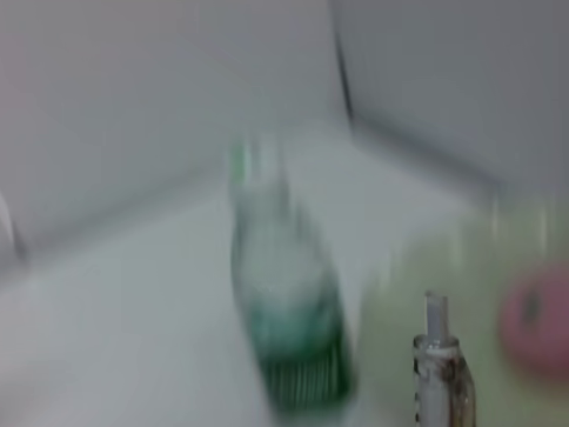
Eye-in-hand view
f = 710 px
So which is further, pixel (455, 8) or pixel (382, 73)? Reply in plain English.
Of pixel (455, 8) and pixel (382, 73), the more distant from the viewpoint is pixel (382, 73).
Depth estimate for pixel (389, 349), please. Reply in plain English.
The depth of pixel (389, 349) is 45.9 cm.
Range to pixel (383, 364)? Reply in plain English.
Along the camera's viewing axis, pixel (383, 364) is 44.8 cm out.
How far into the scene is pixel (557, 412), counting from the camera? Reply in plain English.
The z-distance from the camera to pixel (557, 412) is 42.2 cm.
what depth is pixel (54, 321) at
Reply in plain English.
The z-distance from the camera to pixel (54, 321) is 68.3 cm.
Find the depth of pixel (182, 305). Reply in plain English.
Relative to the camera, pixel (182, 305) sits at a depth of 65.2 cm.
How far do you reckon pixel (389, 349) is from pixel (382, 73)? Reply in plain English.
The direct distance between pixel (389, 349) and pixel (382, 73) works out to 35.7 cm.
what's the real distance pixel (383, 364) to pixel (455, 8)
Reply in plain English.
The distance of pixel (383, 364) from pixel (455, 8) is about 29.8 cm.
